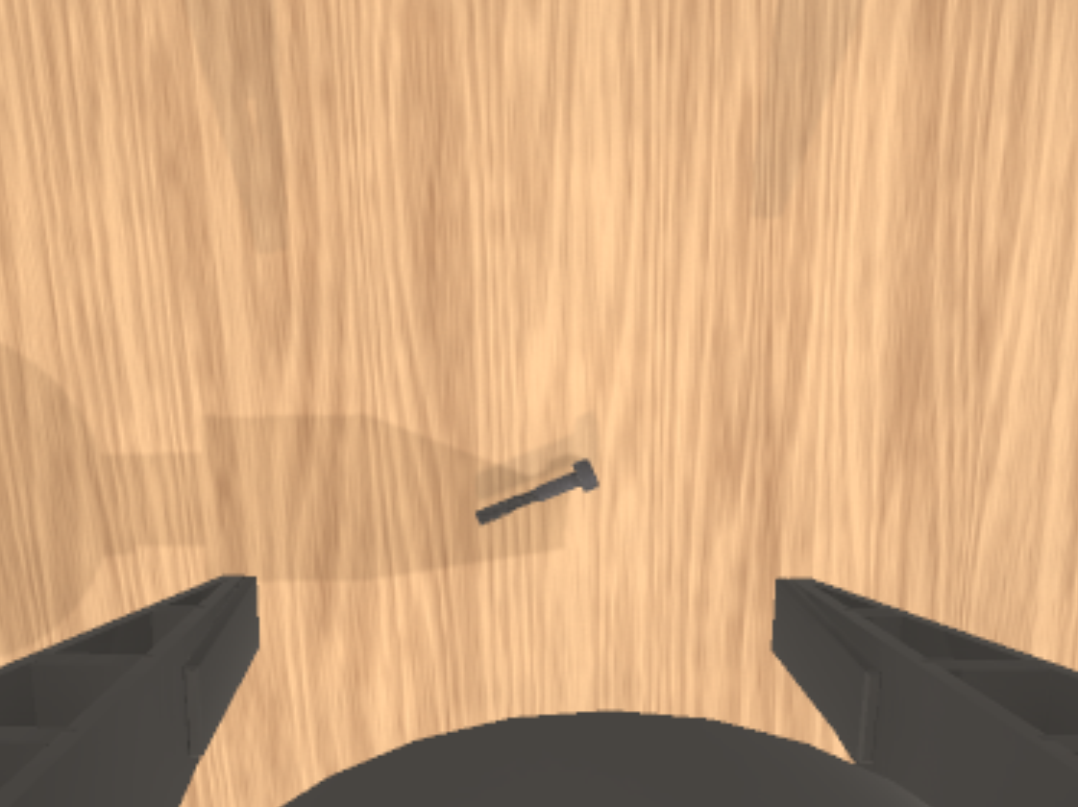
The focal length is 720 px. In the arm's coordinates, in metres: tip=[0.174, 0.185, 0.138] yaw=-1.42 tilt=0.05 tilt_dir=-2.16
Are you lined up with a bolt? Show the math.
Bolt: at (543, 491)
Going straight down, the gripper lands at: (496, 525)
Offset right in the image ≈ 0.011 m
Offset up in the image ≈ 0.012 m
Image right, in the arm's axes = (cos(yaw), sin(yaw)) = (cos(-1.42), sin(-1.42)) = (0.150, -0.989)
Image up, in the arm's axes = (-sin(yaw), cos(yaw)) = (0.989, 0.150)
Move = offset right · image right + offset up · image up = 0.011 · (0.150, -0.989) + 0.012 · (0.989, 0.150) = (0.014, -0.009) m
New position = tip + move = (0.174, 0.185) + (0.014, -0.009) = (0.188, 0.176) m
Length of the move = √(0.014² + (-0.009)²) = 0.017 m
Lined up (within 0.02 m)? 0.017 < 0.02, so yes
